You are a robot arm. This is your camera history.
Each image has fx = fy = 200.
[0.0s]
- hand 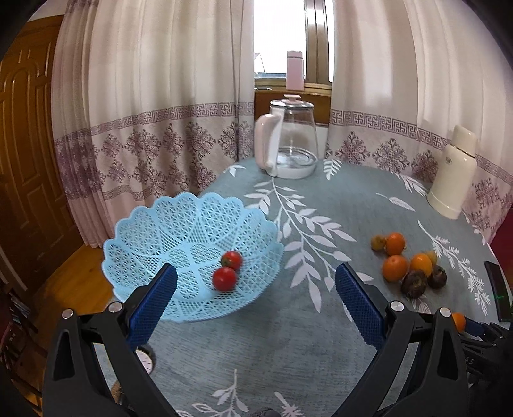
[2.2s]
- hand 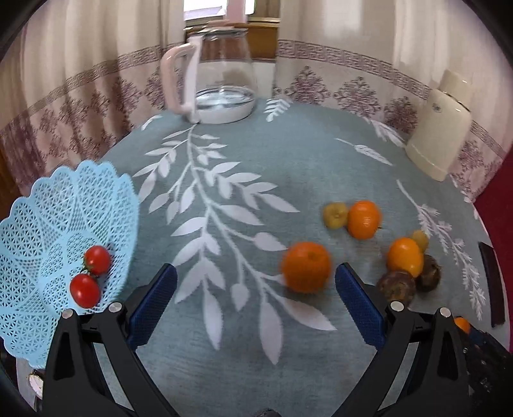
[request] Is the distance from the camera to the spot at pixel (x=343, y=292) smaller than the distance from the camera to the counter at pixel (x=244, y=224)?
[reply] Yes.
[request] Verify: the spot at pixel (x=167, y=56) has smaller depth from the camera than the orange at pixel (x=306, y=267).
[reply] No.
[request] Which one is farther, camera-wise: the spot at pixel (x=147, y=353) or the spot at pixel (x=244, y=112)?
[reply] The spot at pixel (x=244, y=112).
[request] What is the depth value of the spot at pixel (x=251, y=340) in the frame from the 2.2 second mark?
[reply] 12.0 cm.
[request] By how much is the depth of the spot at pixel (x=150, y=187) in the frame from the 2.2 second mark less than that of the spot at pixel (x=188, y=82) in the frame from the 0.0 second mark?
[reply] 37.6 cm.
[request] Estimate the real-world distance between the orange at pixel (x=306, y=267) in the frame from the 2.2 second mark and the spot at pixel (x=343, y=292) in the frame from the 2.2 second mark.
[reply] 3.8 cm.
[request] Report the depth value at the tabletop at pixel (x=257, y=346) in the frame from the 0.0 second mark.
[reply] 16.4 cm.
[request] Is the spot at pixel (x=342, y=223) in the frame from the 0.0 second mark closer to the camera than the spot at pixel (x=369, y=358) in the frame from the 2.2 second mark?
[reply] No.
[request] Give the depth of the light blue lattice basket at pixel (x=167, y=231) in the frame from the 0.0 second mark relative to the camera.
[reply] 27.9 cm.
